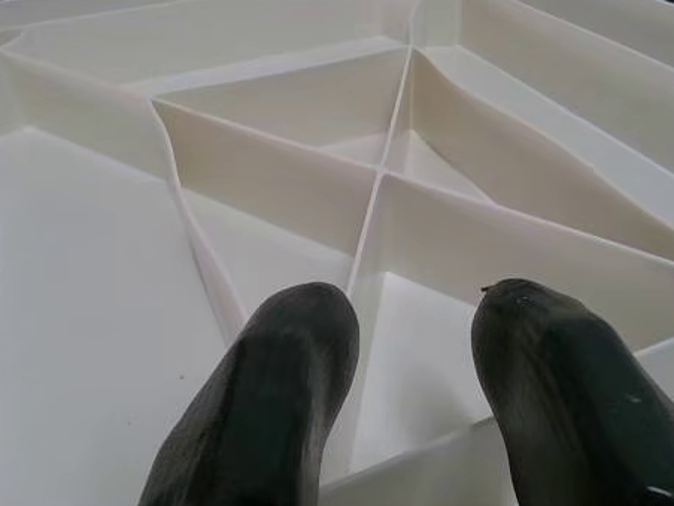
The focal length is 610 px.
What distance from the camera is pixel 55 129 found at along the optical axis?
0.851ft

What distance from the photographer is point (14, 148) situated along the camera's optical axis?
0.838ft

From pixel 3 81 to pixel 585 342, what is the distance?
264 millimetres

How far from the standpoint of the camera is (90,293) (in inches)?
6.92

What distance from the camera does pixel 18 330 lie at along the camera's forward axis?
0.543 feet

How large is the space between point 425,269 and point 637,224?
61mm

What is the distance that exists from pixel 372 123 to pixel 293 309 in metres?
0.173

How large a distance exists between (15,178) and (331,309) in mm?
189

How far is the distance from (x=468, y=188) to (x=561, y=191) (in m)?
0.037

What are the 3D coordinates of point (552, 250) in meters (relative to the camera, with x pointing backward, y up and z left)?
(-0.149, 0.001, -0.054)

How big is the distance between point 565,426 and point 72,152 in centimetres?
23.9

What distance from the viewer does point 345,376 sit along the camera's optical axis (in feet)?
0.305

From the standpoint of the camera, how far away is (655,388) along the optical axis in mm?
64

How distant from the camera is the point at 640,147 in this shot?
23.2 cm

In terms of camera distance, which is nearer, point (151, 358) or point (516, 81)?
point (151, 358)

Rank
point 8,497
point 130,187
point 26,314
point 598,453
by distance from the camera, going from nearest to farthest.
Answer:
point 598,453 < point 8,497 < point 26,314 < point 130,187

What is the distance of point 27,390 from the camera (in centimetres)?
14.8

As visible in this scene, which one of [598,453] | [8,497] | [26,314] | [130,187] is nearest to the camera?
[598,453]

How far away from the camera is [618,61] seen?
0.761 feet

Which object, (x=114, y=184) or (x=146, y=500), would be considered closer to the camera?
(x=146, y=500)

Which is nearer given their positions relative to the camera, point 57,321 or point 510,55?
point 57,321

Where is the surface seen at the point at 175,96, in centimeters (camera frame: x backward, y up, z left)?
(-21.1, 5.3, 5.5)

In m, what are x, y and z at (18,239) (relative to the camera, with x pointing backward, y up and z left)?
(-0.200, 0.004, 0.103)
